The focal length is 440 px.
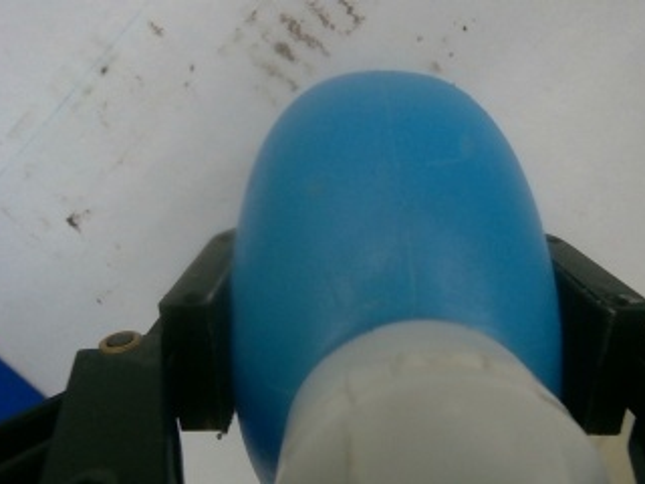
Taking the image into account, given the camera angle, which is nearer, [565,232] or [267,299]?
[267,299]

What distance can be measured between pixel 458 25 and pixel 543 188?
0.090 metres

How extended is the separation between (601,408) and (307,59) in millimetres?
185

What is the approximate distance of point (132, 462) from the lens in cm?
5.3

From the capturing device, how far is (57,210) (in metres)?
0.224

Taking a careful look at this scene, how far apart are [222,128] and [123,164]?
0.052 meters

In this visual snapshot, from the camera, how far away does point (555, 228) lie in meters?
0.222

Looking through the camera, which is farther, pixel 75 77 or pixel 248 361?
pixel 75 77

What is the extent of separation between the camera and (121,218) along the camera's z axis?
22.4cm

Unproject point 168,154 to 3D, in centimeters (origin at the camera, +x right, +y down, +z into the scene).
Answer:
(-7.5, -4.3, 21.8)

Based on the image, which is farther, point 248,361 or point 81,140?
point 81,140

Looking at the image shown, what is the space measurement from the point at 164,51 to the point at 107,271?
113 mm

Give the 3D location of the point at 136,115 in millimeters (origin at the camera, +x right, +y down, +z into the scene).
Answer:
(-90, -61, 215)

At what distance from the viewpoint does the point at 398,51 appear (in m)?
0.207

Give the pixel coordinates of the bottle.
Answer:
[398,224]

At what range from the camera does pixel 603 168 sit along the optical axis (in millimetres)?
215

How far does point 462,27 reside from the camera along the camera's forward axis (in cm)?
20.4

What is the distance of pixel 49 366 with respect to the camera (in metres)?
0.240
